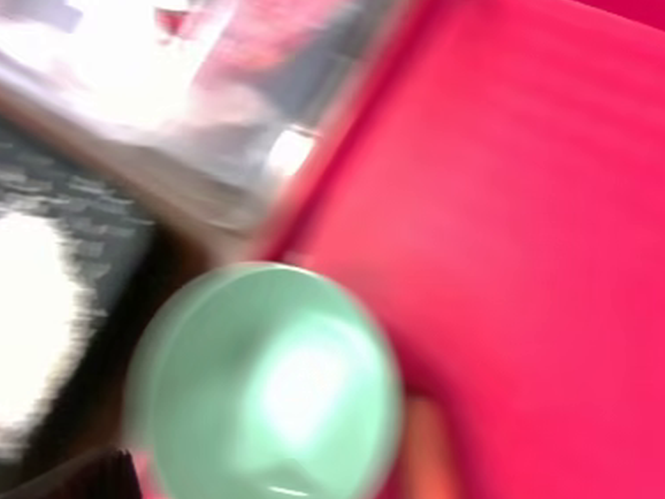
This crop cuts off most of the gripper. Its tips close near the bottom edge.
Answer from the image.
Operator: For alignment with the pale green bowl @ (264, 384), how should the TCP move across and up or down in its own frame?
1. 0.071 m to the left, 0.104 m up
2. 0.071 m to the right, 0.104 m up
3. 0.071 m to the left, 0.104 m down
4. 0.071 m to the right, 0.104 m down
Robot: 3
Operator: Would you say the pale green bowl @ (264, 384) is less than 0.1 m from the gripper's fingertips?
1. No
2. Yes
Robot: 1
